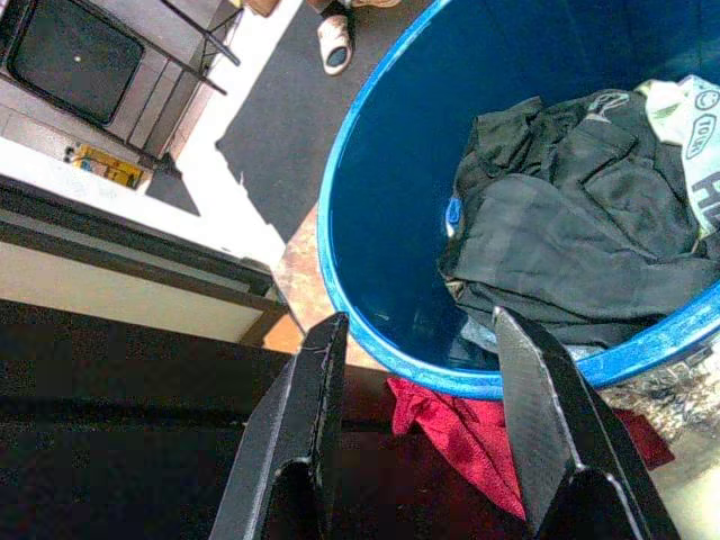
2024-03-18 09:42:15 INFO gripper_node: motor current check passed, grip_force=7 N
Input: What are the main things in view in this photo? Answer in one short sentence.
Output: There is a blue bin with dark clothes in it, a red cloth, a person's foot in a sandal, a dark mat and two gripper fingers.
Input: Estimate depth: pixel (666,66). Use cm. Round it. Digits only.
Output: 34
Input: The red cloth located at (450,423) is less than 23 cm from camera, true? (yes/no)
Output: No
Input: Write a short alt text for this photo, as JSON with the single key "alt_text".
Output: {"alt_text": "Two black gripper fingers in front of a round blue bin holding dark clothes"}
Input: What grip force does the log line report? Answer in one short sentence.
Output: The log line reports a grip force of 7 N.
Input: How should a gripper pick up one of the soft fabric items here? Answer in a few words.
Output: Pinch a fold and lift slowly.
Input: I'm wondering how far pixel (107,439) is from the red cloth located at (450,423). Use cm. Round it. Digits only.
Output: 29
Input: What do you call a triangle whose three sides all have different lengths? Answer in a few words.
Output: A scalene triangle
